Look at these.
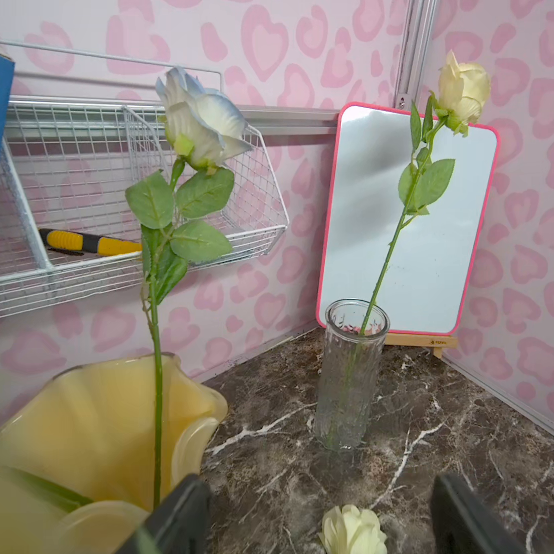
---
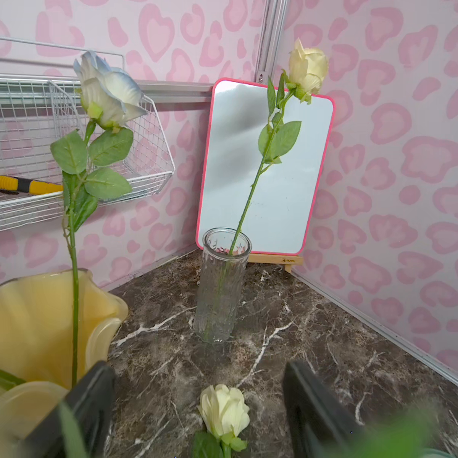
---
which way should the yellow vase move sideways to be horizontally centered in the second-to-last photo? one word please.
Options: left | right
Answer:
right
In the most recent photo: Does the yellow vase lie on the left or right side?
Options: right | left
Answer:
left
